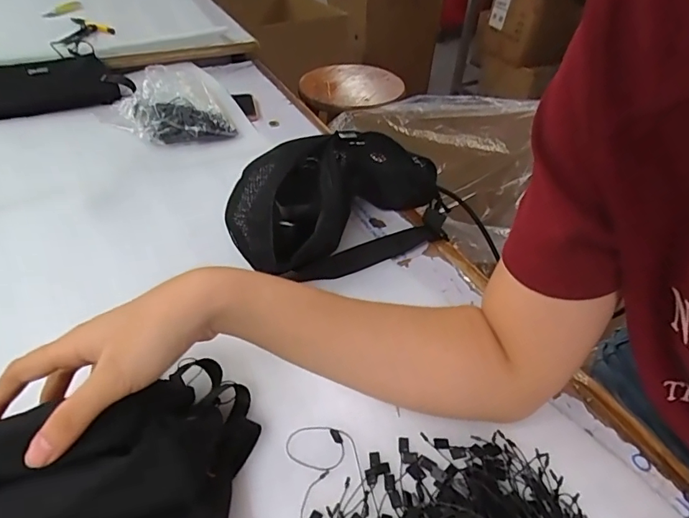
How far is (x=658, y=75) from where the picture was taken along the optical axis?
0.208 metres

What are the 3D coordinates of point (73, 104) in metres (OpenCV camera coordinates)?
(-0.405, -0.231, 0.695)

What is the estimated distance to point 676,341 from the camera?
0.269m

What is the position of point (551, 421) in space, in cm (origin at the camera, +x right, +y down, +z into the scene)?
(15.4, 12.1, 34.6)

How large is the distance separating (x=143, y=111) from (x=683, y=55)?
581mm

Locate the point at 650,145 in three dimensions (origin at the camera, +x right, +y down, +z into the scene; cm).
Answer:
(14.3, -5.3, 21.8)

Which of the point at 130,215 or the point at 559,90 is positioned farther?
the point at 130,215

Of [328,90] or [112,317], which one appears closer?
[112,317]

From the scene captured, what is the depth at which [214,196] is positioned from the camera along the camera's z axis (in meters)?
0.558

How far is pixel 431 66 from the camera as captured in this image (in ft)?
8.531

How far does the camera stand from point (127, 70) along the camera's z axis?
0.760 meters

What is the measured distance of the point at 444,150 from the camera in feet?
3.807

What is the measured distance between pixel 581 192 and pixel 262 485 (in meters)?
0.268

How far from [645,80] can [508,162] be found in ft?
3.588

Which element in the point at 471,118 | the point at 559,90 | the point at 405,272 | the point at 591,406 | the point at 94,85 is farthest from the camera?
the point at 471,118

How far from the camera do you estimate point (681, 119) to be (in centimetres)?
20.8

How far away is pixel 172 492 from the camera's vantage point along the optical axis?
0.846ft

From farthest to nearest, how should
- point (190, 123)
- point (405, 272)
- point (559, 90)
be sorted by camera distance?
point (190, 123) → point (405, 272) → point (559, 90)

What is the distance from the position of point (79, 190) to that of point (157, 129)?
0.438 feet

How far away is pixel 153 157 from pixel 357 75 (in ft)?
2.738

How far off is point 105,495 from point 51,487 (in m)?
0.027

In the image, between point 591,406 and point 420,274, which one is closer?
point 591,406

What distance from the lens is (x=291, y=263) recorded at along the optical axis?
432 mm
